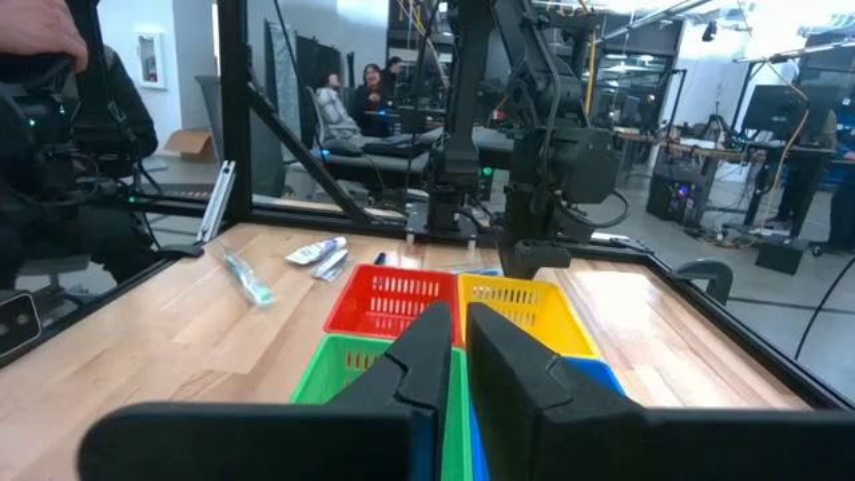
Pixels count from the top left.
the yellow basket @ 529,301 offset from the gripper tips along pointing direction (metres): 0.342
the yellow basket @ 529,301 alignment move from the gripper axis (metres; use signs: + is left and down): -0.106, +0.179
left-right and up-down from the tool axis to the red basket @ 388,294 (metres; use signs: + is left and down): +0.054, +0.171
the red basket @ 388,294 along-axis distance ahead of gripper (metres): 0.343
